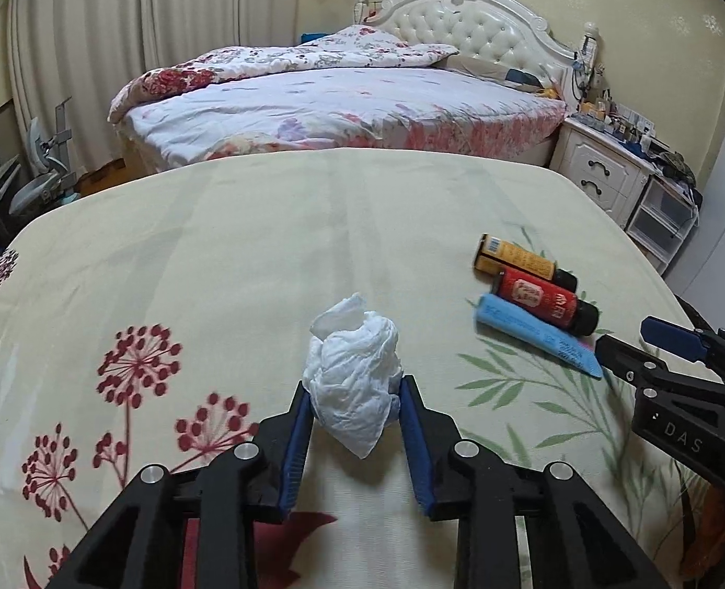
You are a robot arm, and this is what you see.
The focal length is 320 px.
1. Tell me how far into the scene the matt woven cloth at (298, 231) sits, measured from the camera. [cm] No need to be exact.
From the viewpoint of this photo, the matt woven cloth at (298, 231) is 22 cm away.
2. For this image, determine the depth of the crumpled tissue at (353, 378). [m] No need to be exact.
The crumpled tissue at (353, 378) sits 0.10 m from the camera.
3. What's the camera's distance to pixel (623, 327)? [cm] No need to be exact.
Seen from the camera, pixel (623, 327) lies at a depth of 17 cm.
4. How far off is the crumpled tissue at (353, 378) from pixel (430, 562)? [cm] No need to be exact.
Taking depth into account, pixel (430, 562) and the crumpled tissue at (353, 378) are 8 cm apart.
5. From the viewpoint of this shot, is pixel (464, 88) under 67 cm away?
nope
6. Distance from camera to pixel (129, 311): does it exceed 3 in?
yep
